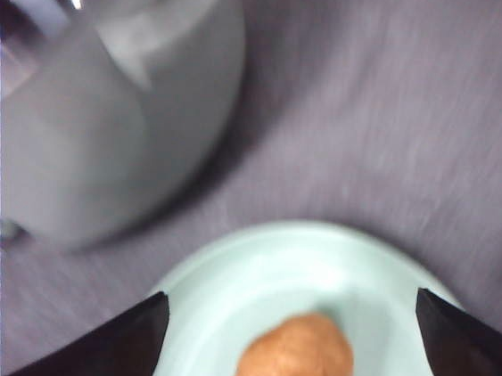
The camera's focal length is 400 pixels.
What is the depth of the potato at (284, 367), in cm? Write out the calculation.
True size ≈ 5.3 cm
Edges: (238, 367), (352, 367)
Size in the image = 352 - 238 = 114 px
Depth = focal length × true size / size in the image = 400 × 5.3 / 114 = 18.6 cm
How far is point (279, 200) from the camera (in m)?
0.259
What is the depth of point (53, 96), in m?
0.156
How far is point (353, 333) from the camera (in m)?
0.220
